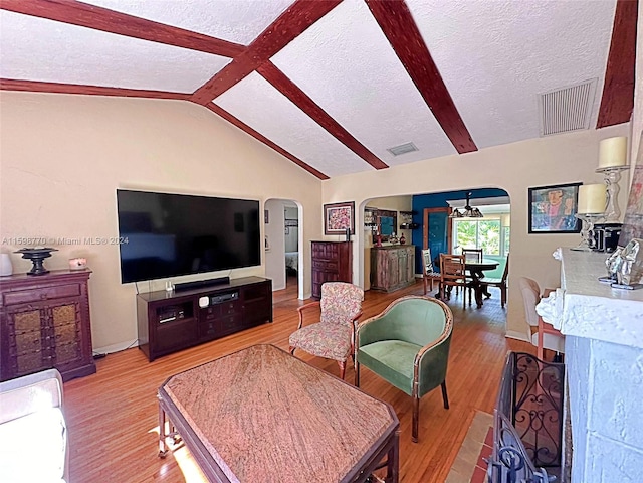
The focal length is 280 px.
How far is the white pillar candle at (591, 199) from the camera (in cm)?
159.3
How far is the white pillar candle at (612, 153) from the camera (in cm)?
141.9
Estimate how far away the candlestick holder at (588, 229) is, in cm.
170.9
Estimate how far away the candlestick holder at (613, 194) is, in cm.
155.1
